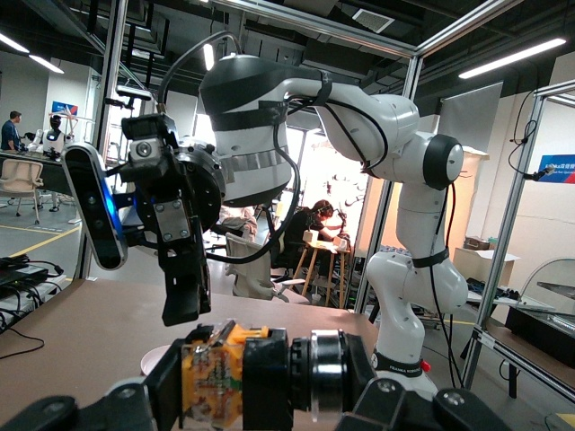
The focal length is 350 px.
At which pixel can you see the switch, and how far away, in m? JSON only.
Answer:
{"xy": [260, 372], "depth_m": 0.124}

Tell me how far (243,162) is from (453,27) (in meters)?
1.255

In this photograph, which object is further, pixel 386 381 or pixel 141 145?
pixel 141 145

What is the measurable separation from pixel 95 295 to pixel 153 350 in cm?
45.6

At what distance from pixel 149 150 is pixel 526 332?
79.49 inches

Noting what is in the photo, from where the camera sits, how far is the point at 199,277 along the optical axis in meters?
0.324

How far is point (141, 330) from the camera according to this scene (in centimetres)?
105.9

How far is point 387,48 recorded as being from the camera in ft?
4.747

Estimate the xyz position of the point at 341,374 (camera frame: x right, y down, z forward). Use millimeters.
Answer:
(19, 58, 128)

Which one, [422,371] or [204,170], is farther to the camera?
[422,371]

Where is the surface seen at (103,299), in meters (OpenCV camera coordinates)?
(-0.661, 0.285, 1.225)

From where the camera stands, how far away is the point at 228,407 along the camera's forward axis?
0.127 meters

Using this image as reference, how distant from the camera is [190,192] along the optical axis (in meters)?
0.321

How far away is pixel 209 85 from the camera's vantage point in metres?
0.412

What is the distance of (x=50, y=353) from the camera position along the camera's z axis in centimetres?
86.2

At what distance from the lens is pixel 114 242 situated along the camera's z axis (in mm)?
307

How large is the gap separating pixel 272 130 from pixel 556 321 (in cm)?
193.0

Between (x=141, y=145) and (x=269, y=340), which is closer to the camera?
(x=269, y=340)
